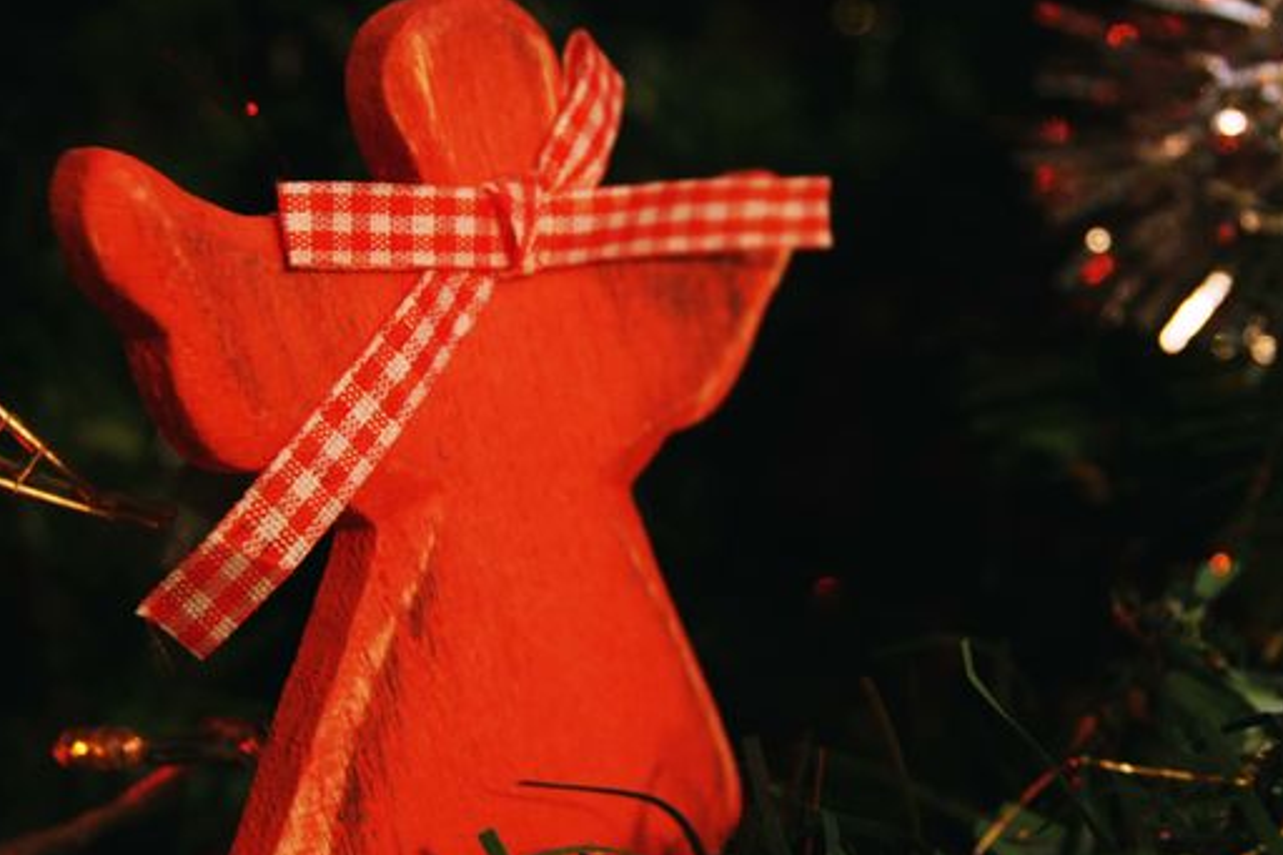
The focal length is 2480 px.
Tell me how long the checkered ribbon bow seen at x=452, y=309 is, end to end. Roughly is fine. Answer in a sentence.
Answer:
The length of the checkered ribbon bow seen at x=452, y=309 is about 6 centimetres.
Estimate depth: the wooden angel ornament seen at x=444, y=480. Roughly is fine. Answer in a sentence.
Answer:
From where the picture was taken, the wooden angel ornament seen at x=444, y=480 is about 22 centimetres away.
